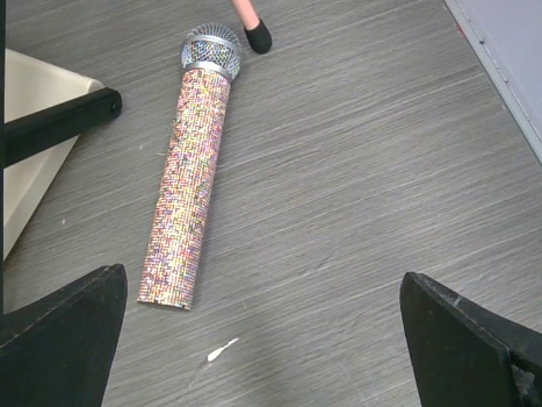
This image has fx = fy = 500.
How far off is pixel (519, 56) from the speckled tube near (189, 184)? About 31.4 centimetres apart.
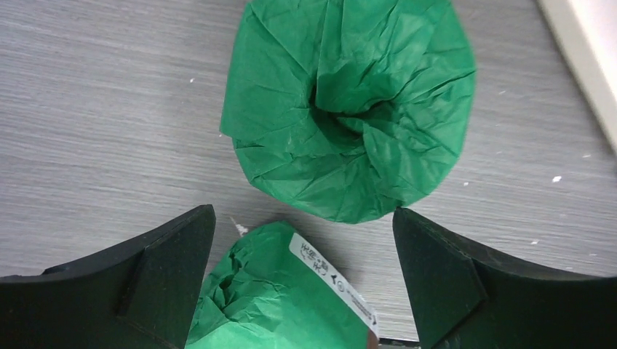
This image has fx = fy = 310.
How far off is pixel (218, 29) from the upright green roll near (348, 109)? About 13.9 centimetres apart.
